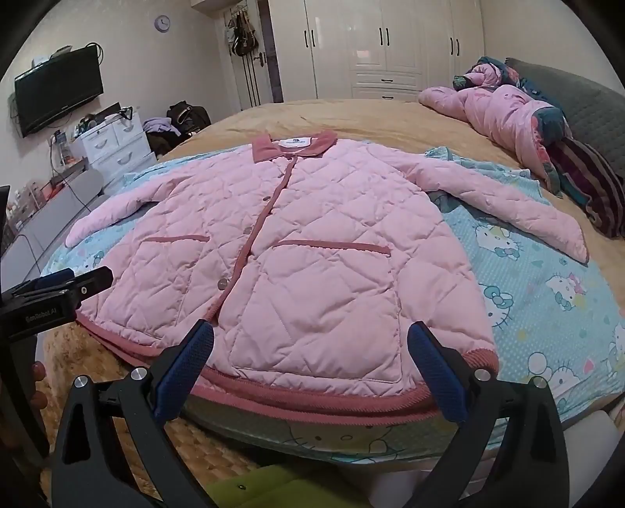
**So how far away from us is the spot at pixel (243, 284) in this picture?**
about 25.2 cm

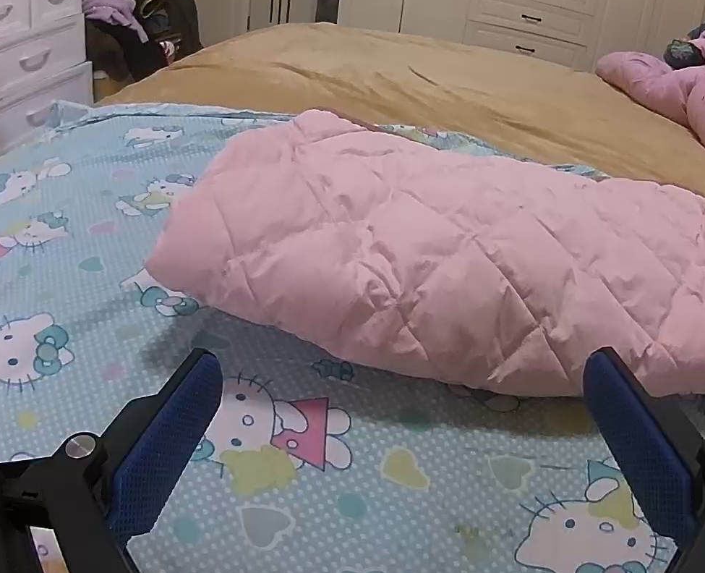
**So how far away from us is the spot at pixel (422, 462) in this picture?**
about 25.9 cm

